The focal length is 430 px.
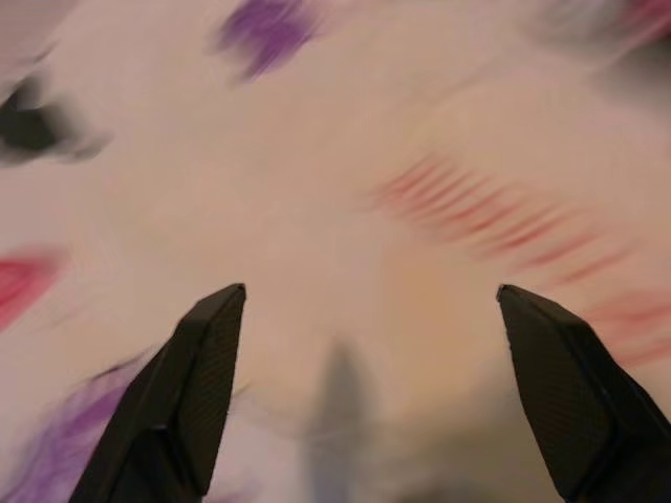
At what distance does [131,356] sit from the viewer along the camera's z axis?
167 mm

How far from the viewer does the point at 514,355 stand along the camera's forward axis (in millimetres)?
98

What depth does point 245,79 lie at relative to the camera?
0.294 metres

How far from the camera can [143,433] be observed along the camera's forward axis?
2.48 inches

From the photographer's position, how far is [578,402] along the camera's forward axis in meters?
0.074

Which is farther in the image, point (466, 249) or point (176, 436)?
point (466, 249)

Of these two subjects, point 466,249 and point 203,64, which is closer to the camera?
point 466,249

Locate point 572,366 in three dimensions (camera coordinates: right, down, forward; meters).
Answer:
(0.044, 0.022, 0.077)

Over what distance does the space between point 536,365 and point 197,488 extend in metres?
0.070

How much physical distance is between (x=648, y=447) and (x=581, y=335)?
21 millimetres

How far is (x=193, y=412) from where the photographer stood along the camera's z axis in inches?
2.84

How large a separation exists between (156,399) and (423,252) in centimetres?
12.2

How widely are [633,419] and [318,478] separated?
97 mm

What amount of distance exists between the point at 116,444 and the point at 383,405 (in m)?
0.093

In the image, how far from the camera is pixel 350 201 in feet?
0.629

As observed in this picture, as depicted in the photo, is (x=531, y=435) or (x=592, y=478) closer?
(x=592, y=478)

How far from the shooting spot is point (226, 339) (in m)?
0.091

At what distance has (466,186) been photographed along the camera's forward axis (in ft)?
0.599

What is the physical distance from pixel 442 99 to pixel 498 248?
0.095 metres

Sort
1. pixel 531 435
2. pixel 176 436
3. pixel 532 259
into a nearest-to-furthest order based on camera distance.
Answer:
pixel 176 436
pixel 531 435
pixel 532 259

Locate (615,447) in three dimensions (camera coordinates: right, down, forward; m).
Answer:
(0.044, 0.031, 0.066)

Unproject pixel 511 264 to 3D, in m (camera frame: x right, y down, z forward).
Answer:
(0.066, 0.006, 0.157)

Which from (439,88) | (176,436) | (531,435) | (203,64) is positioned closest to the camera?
(176,436)
